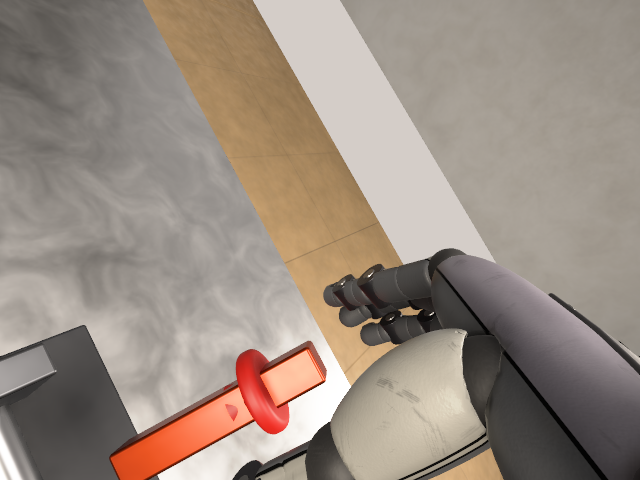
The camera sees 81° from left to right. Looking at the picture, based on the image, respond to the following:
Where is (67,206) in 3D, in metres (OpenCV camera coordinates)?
(-0.249, -0.033, 0.368)

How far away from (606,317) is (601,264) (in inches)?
23.10

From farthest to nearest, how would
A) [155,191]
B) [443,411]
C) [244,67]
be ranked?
1. [244,67]
2. [155,191]
3. [443,411]

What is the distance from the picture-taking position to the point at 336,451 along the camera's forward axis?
82 millimetres

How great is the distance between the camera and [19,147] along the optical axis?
0.361 metres

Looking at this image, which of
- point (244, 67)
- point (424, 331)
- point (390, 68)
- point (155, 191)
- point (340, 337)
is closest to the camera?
point (424, 331)

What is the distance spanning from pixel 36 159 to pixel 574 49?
15.259ft

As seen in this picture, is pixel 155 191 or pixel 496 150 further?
pixel 496 150

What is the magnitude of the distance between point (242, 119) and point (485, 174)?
322.4 cm

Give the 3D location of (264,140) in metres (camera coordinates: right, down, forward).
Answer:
(-0.324, -0.581, 2.183)

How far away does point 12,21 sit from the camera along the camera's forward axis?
41.6 centimetres

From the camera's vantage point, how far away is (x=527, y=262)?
4.287 m

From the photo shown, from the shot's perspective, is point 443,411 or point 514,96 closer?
point 443,411

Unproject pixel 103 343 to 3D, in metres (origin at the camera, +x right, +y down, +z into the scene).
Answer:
(-0.195, 0.093, 0.337)

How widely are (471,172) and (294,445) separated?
4.486 meters

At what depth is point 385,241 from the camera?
2.694m

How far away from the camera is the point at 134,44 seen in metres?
0.537

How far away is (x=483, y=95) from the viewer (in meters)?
4.161

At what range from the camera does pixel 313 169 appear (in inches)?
95.70

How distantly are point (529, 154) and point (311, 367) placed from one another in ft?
15.053

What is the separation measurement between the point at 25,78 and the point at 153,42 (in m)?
0.222

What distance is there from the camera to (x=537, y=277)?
4265 mm

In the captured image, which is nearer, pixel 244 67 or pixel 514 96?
pixel 244 67
